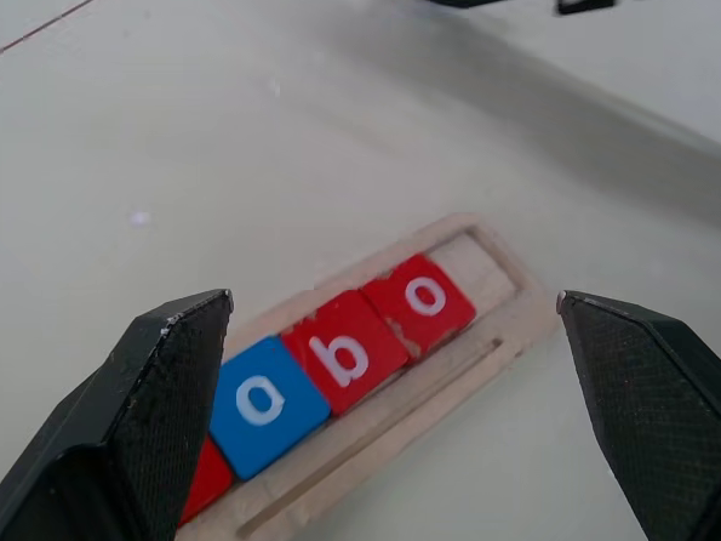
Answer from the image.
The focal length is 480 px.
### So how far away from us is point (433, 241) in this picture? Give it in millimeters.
191

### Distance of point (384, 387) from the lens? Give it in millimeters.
155

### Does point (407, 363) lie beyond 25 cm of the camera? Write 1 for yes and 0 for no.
0

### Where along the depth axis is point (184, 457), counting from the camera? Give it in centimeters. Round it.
8

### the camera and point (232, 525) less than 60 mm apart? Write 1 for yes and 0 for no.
0

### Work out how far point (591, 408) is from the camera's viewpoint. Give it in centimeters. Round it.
9

